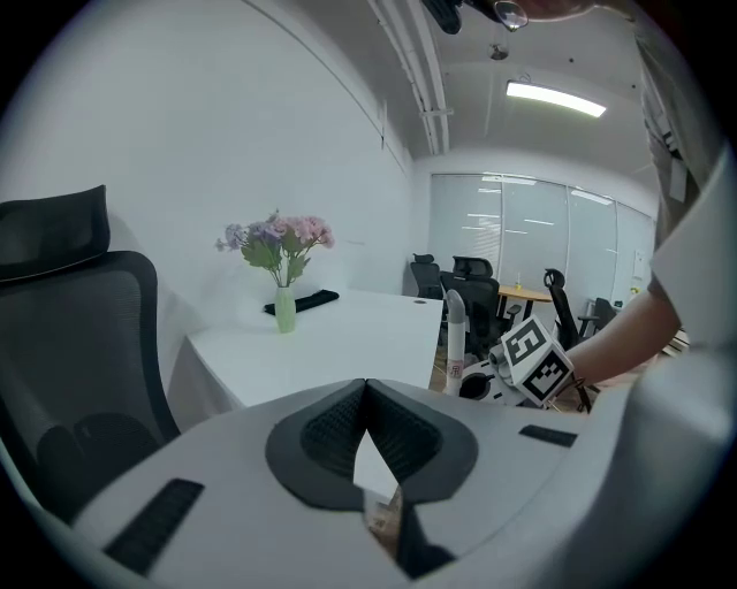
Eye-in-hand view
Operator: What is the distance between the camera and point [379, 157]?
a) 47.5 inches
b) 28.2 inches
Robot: a
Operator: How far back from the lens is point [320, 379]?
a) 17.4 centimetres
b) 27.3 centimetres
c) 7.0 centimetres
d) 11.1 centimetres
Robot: b
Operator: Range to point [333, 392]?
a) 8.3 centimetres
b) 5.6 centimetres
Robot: a
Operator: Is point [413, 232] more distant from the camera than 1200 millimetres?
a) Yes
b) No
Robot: a
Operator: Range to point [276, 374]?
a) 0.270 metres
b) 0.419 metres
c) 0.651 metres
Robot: a
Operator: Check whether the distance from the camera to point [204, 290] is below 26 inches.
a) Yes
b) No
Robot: a
